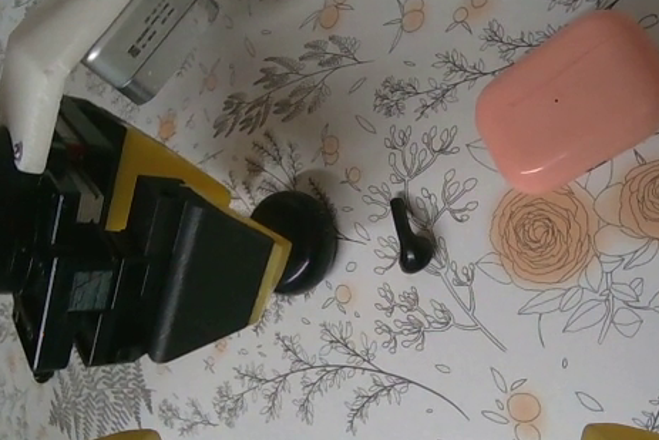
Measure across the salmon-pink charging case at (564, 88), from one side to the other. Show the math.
Physical size ≈ 4.3 cm
Opposite edges: (537, 47), (611, 158)
Size in the image = √((611 - 537)² + (158 - 47)²) = 133 px
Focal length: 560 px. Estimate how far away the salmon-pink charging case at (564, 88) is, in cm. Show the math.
Depth = focal length · physical size / size in the image = 560 · 4.3 / 133 = 18.1 cm
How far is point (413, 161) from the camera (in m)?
0.234
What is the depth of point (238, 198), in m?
0.301
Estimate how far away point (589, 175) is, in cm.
19.1
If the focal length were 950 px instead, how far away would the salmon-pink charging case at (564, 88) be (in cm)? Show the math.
Depth = focal length · physical size / size in the image = 950 · 4.3 / 133 = 30.7 cm
